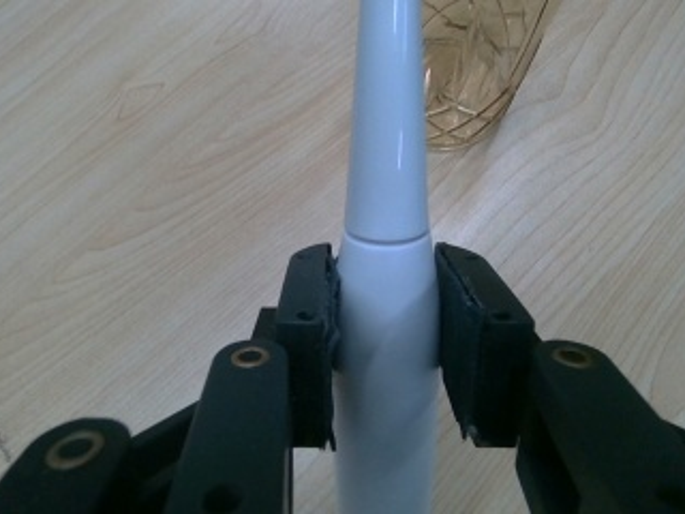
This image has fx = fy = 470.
**Question:** Is the point at (x=540, y=273) out past 450 millimeters from the camera? Return a boolean.
**Answer:** false

**Question:** Is the camera more than 120 millimeters away from the slim white plastic electric toothbrush near (x=386, y=161)? Return a boolean.
**Answer:** false

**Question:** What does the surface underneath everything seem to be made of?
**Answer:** It seems to be made of light-coloured wood, or something with a wood-grain finish.

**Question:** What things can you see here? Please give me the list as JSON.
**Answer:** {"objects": ["white cylindrical handle-like object", "black gripper jaws", "amber see-through cup", "light wood-grain surface"]}

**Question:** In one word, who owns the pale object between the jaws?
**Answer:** Unknown; the photo can't show who owns it.

**Question:** From where this photo was taken, how far away is the point at (x=225, y=37)? (Unit: mm)
**Answer:** 259 millimeters

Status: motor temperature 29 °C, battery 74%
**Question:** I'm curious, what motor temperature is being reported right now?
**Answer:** The reported motor temperature is 29 °C.

